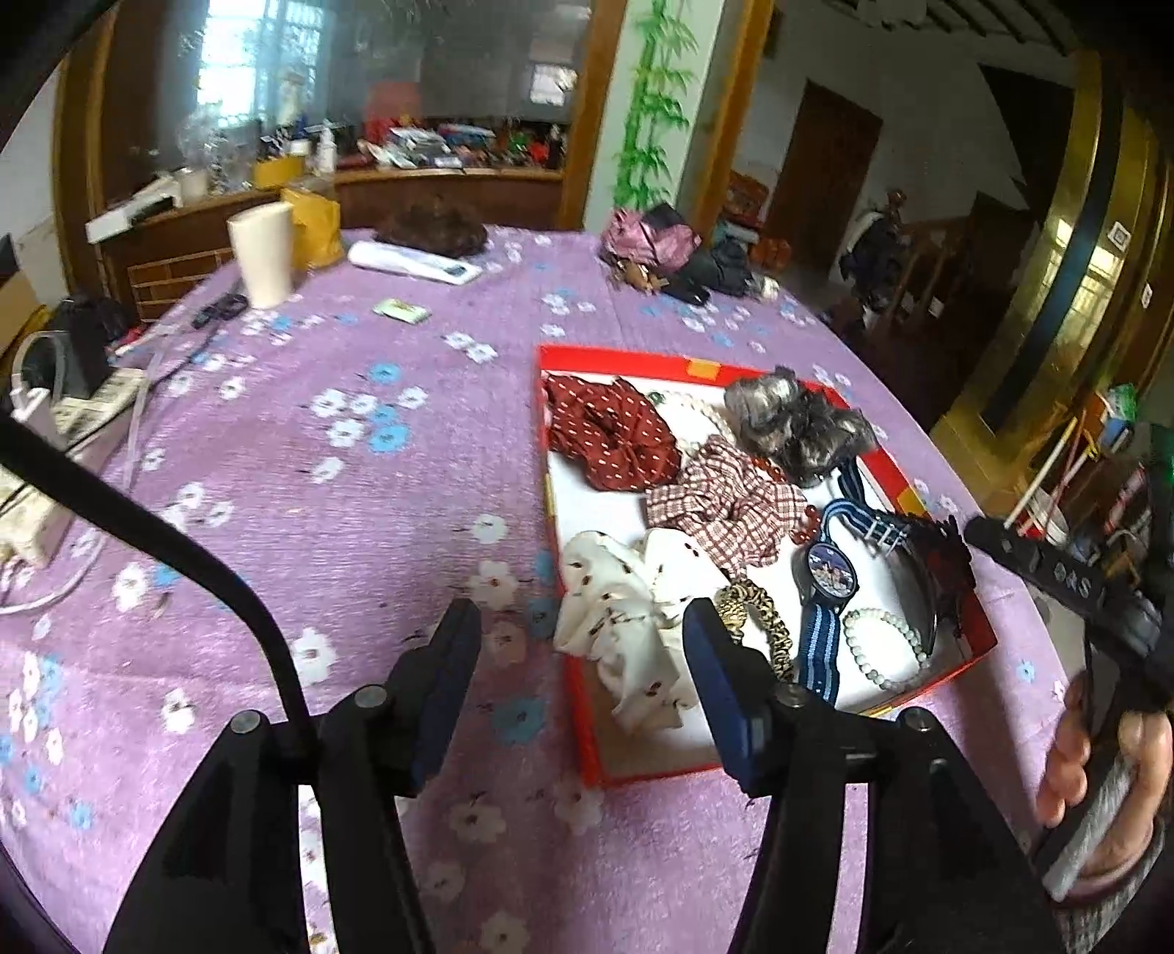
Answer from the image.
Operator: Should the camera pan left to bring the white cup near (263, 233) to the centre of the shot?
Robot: yes
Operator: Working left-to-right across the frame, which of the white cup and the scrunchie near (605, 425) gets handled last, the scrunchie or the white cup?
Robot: the scrunchie
